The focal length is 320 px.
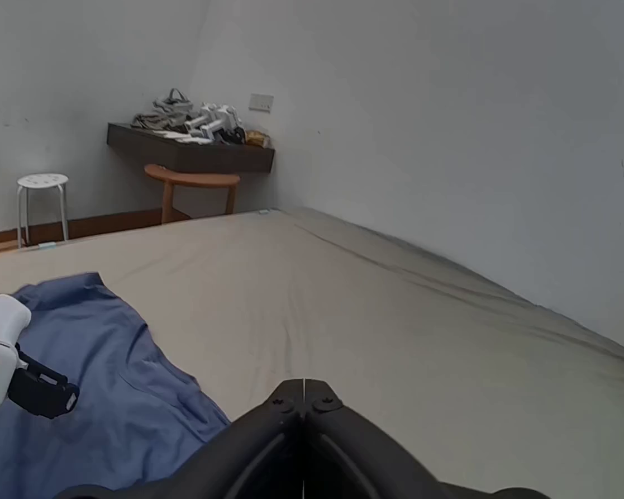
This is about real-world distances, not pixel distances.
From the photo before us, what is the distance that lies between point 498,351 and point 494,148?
0.807 m

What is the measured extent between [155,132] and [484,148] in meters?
1.550

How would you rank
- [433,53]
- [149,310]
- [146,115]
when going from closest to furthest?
[149,310] → [433,53] → [146,115]

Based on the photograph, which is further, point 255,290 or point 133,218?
point 133,218

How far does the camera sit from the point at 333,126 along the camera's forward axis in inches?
58.30

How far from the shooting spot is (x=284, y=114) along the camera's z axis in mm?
1629

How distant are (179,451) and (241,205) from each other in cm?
170.0

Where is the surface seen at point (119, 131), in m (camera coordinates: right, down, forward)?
(-1.147, -0.706, 1.587)

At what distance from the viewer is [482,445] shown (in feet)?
1.395

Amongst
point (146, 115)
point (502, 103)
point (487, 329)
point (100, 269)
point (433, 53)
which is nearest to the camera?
point (100, 269)

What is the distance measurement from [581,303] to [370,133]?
1.193m

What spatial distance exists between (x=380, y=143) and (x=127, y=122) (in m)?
1.618

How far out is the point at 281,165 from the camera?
5.573 ft

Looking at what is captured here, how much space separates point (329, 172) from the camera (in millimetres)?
1542

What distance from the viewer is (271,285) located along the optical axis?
0.801 meters

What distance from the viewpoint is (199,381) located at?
451 mm

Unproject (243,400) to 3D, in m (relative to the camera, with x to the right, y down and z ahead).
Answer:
(-0.104, 0.231, 0.441)

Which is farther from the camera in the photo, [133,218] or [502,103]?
[133,218]

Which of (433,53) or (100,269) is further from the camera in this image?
(433,53)

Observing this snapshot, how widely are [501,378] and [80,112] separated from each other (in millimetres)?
2340

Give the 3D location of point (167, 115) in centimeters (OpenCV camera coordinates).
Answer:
(-85.7, -79.8, 165.9)

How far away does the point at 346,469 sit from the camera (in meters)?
0.066

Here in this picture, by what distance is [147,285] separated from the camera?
653mm
